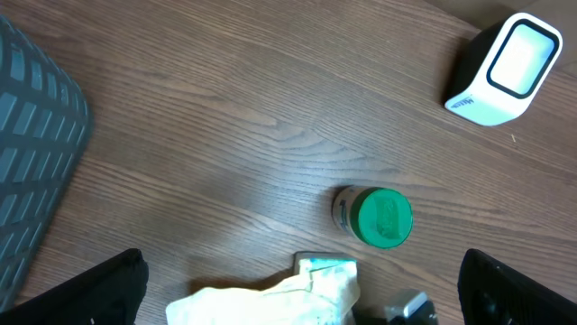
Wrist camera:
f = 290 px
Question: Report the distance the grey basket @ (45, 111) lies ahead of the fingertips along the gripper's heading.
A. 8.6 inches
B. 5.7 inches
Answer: B. 5.7 inches

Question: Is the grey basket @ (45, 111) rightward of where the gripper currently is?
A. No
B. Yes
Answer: A. No

